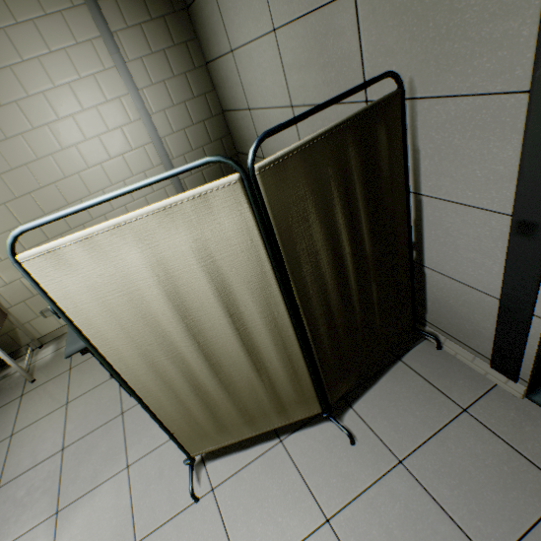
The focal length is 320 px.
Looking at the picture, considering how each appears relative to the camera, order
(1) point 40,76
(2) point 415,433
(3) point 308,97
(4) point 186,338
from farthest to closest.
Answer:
(1) point 40,76 > (3) point 308,97 > (2) point 415,433 > (4) point 186,338

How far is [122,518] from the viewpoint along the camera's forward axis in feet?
6.27

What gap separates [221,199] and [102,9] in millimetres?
3108

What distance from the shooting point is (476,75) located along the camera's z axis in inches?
49.3

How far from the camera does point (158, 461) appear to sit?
215 cm

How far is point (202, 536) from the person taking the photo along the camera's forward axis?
1724 millimetres

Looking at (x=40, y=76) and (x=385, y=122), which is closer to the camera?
(x=385, y=122)

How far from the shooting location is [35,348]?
3760 millimetres

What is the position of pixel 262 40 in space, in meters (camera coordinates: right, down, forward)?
(-0.06, -1.70, 2.35)

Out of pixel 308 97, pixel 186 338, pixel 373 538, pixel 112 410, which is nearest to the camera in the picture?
pixel 186 338

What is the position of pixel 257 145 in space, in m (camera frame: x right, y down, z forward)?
(-0.05, -0.44, 1.11)

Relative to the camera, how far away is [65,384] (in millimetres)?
3075

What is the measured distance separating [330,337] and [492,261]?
0.88 meters

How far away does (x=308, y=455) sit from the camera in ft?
6.29

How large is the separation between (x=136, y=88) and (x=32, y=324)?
9.66 ft

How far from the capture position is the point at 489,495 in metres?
1.55

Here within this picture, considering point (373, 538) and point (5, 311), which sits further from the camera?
point (5, 311)

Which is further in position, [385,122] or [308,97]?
[308,97]

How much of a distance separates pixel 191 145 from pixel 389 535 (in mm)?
3827

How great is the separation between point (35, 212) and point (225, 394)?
302 centimetres

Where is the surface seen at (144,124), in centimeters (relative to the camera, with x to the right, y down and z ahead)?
(-137, -157, 337)

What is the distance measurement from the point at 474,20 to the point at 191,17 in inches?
120

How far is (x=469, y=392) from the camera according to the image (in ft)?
6.43
